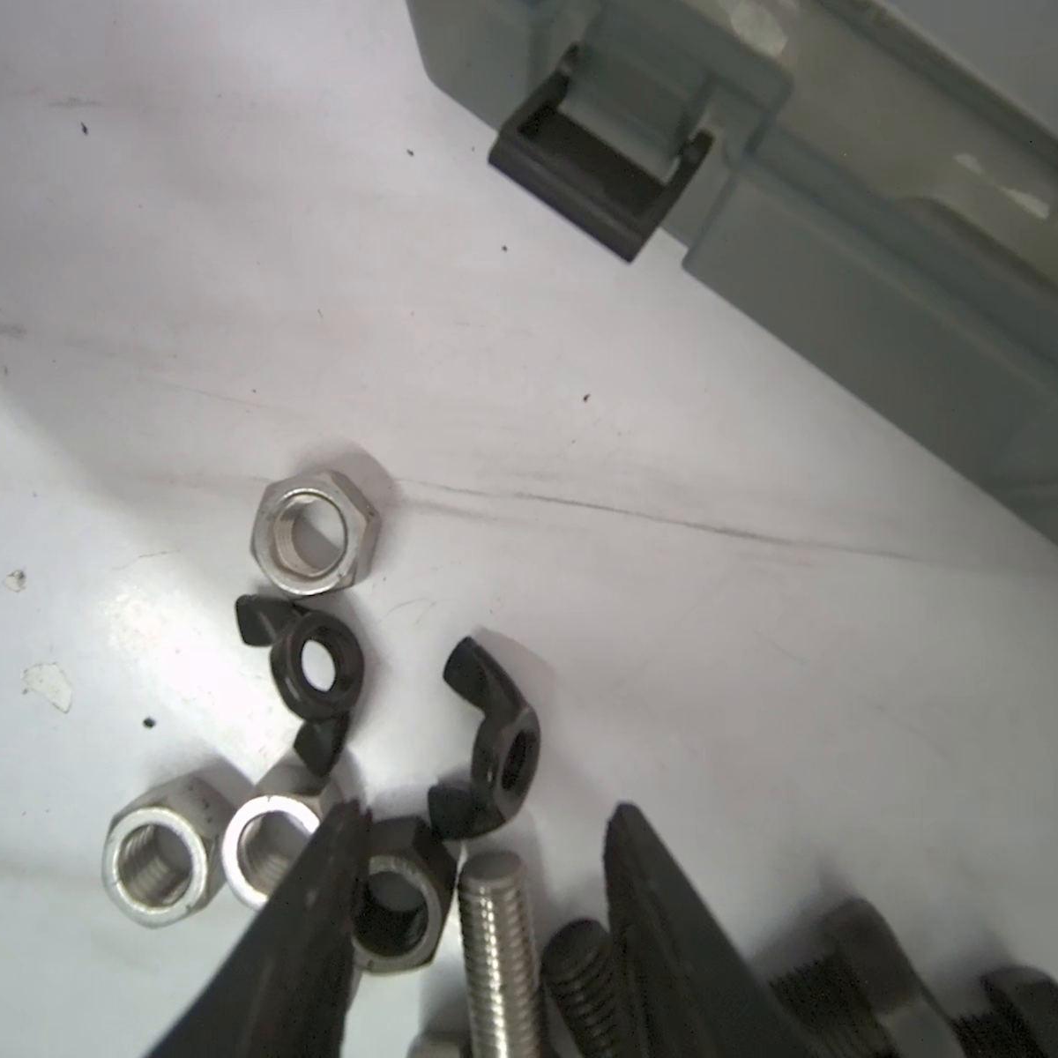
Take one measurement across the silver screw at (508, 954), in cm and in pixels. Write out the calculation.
Physical size ~ 1.5 cm
Edges: (465, 959), (536, 952)
Apparent size = sqrt((536 - 465)**2 + (959 - 952)**2) = 71 px
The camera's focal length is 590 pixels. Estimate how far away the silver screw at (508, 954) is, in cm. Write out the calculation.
Distance = focal length * physical size / apparent size = 590 * 1.5 / 71 = 12.5 cm
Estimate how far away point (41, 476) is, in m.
0.139
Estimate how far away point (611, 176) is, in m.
0.089
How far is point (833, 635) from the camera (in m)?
0.126
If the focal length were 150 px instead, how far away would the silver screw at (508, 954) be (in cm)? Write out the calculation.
Distance = focal length * physical size / apparent size = 150 * 1.5 / 71 = 3.2 cm
